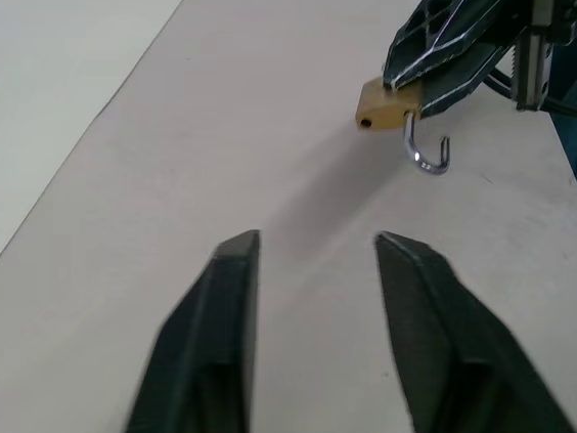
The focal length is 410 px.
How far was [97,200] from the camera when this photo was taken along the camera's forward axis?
0.781 feet

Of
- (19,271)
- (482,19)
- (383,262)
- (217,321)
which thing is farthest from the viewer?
(19,271)

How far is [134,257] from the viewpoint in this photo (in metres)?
0.219

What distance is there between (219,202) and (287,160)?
0.057 metres

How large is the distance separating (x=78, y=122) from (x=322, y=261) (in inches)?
7.74

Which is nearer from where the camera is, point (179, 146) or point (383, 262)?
point (383, 262)

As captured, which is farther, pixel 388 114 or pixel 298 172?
pixel 298 172

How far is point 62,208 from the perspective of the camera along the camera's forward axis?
0.233 m

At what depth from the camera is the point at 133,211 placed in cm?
23.6

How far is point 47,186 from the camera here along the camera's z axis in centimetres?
24.1

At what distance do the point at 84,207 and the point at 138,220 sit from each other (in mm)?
34

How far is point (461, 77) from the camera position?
0.149 meters

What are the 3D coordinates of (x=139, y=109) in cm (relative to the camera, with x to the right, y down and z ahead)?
(-10.8, -7.8, 29.2)

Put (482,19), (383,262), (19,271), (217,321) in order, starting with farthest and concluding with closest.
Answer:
1. (19,271)
2. (482,19)
3. (383,262)
4. (217,321)

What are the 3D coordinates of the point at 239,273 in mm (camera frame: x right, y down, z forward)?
(-9, 10, 74)

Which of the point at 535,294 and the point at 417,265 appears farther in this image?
the point at 535,294

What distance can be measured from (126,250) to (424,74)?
0.564 ft

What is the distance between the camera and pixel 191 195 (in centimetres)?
25.0

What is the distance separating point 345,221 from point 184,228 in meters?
0.095

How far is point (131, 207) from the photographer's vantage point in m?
0.237

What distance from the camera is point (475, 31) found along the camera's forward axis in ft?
0.445

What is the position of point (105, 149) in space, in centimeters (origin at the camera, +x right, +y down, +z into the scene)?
(-12.1, -4.4, 26.4)

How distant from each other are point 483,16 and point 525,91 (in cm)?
6.2
